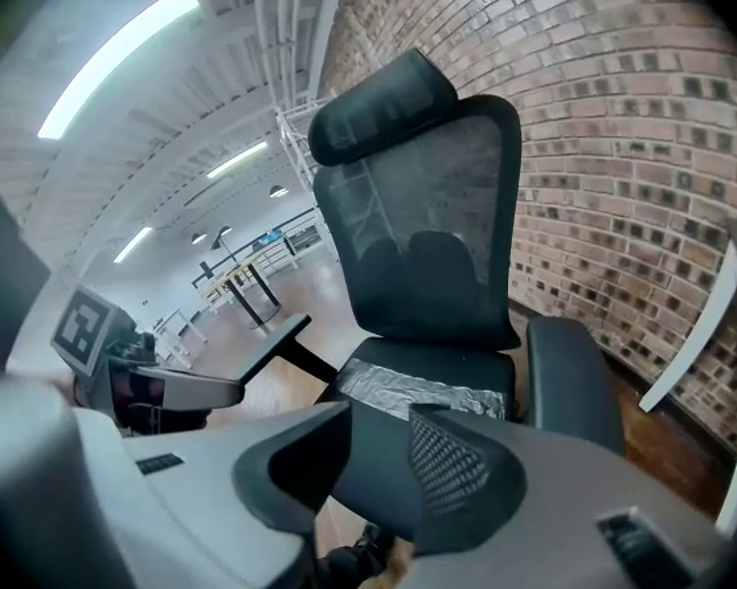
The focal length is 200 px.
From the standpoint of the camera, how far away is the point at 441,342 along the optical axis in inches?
20.36

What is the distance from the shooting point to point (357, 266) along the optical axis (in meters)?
0.544

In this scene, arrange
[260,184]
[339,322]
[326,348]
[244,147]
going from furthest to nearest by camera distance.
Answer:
[260,184]
[244,147]
[339,322]
[326,348]

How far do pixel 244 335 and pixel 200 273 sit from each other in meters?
3.180

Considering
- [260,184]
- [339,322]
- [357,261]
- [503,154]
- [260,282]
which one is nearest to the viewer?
[503,154]

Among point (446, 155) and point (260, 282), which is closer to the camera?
point (446, 155)

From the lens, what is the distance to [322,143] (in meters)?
0.415

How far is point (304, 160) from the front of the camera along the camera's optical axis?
5.966 feet

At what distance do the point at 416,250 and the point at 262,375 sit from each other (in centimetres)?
167.6

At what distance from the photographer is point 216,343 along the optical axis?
8.398 ft

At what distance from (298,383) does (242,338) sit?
1.516 meters

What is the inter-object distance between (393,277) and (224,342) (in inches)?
118.06

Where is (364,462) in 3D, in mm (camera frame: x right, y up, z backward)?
(-12, -348, -336)

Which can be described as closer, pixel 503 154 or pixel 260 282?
pixel 503 154

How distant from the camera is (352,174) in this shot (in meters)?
0.450

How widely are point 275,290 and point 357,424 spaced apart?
3.311 meters

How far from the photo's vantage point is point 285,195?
13.893ft

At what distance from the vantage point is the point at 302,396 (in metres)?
1.198

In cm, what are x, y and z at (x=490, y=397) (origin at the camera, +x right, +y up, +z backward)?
(25.7, -21.8, -34.8)

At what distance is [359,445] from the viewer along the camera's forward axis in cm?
37.2

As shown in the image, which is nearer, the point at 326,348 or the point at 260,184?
the point at 326,348

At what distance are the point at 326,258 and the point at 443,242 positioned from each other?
3453mm

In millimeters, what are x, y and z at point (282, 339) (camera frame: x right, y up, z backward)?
(-217, -112, -475)
